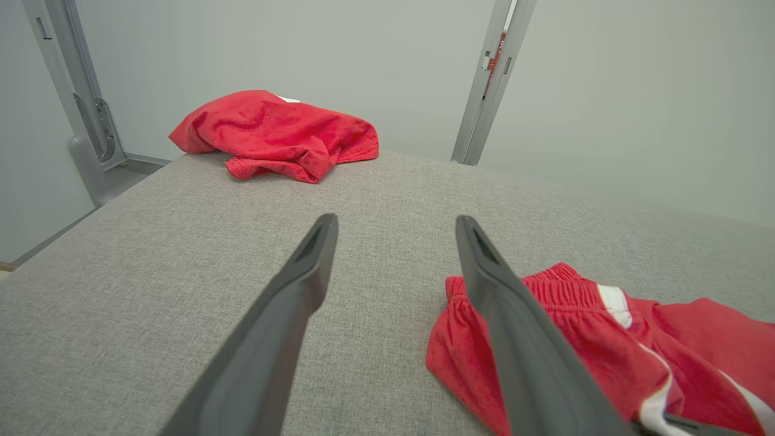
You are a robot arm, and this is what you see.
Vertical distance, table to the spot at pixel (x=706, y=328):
3 cm.
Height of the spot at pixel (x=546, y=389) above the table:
13 cm.
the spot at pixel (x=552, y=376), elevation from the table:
13 cm.
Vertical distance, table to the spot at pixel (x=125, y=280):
0 cm.
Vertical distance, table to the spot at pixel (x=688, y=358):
4 cm.
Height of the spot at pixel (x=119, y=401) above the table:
0 cm.
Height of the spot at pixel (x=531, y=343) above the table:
13 cm.
